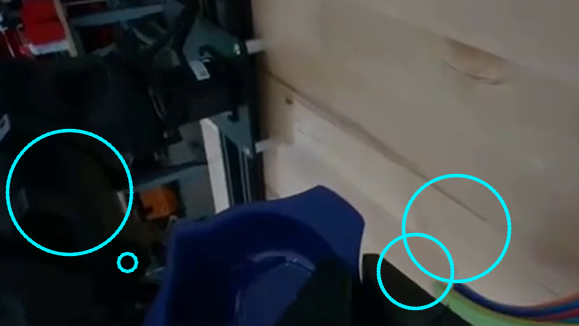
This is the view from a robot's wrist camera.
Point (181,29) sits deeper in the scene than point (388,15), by 18.6 centimeters.
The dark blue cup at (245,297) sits 12.0 centimeters from the camera.
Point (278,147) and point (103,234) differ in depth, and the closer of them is point (103,234).
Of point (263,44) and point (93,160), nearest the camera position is point (93,160).
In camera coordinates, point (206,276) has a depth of 11.7 centimeters.
